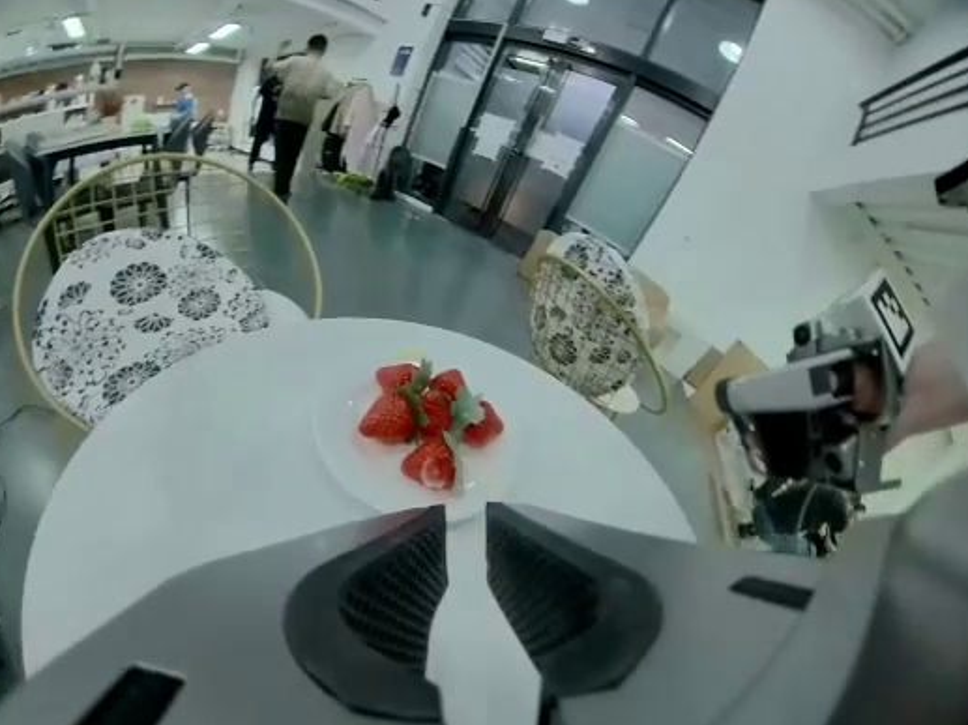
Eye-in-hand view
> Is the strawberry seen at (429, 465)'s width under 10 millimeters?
no
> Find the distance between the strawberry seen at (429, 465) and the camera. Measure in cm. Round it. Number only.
17
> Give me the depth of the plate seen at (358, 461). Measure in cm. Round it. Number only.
16
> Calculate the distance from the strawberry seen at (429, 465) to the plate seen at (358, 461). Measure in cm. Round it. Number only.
4
